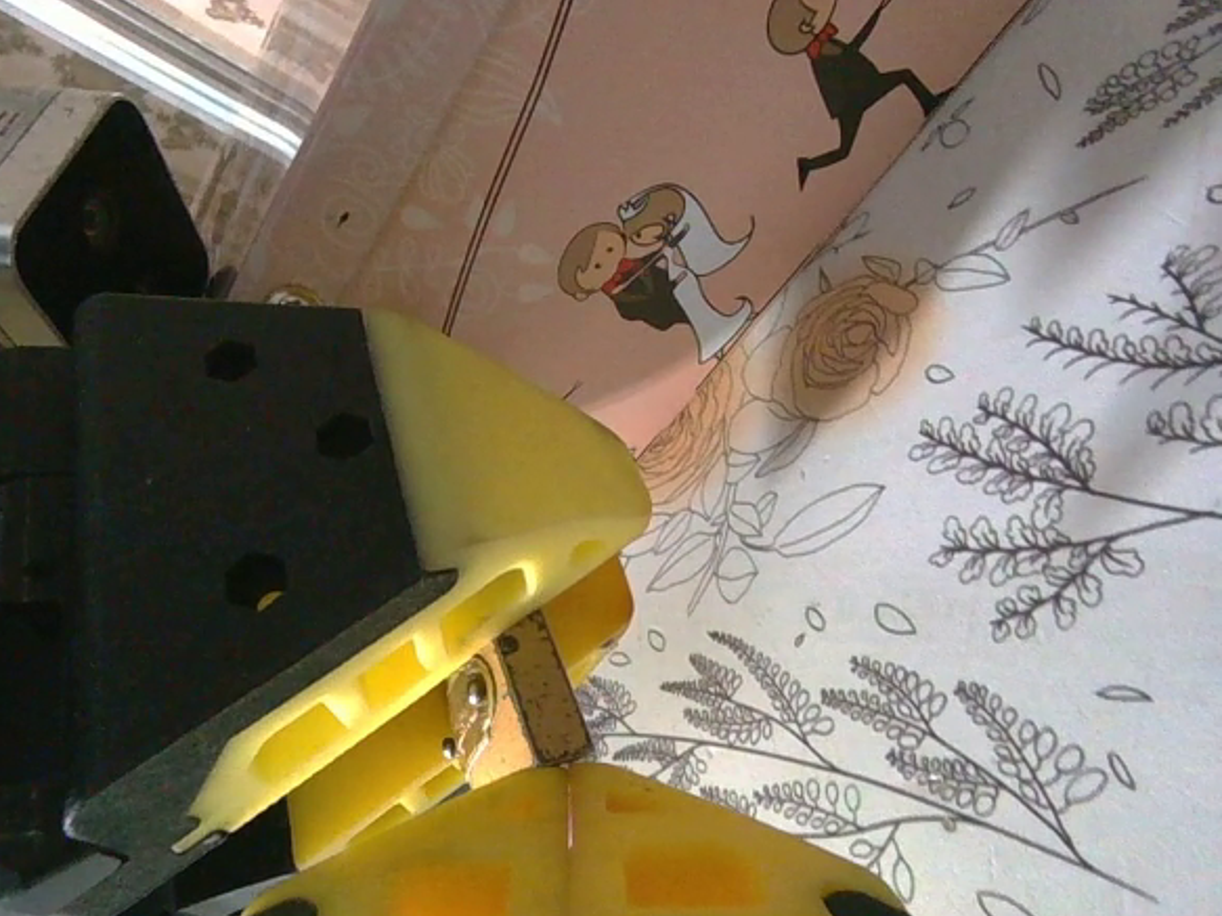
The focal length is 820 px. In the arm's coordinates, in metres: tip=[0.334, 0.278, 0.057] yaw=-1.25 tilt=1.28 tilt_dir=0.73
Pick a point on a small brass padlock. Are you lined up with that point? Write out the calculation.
Small brass padlock: at (508, 705)
Going straight down, the gripper lands at: (567, 805)
Error right in the image ~ -0.001 m
Error up in the image ~ 0.010 m
Image right, in the arm's axes = (cos(yaw), sin(yaw)) = (cos(-1.25), sin(-1.25)) = (0.315, -0.949)
Image up, in the arm's axes = (-sin(yaw), cos(yaw)) = (0.949, 0.315)
Move = error right * image right + error up * image up = -0.001 * (0.315, -0.949) + 0.010 * (0.949, 0.315) = (0.009, 0.004) m
Target = tip + move = (0.334, 0.278) + (0.009, 0.004) = (0.343, 0.282) m
Length of the move = sqrt(0.009**2 + 0.004**2) = 0.010 m
Lined up (within 0.02 m)? 0.010 < 0.02, so yes
